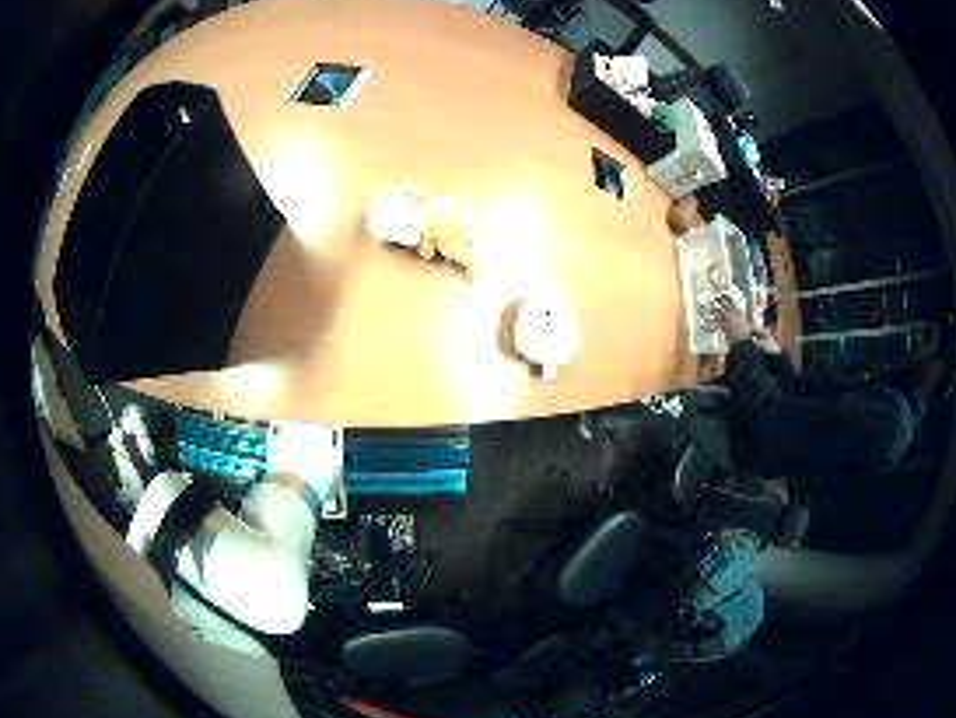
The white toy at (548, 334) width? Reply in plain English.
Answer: The physical width of the white toy at (548, 334) comes out to 12.5 centimetres.
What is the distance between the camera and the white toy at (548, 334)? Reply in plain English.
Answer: The z-distance from the camera to the white toy at (548, 334) is 42.4 centimetres.
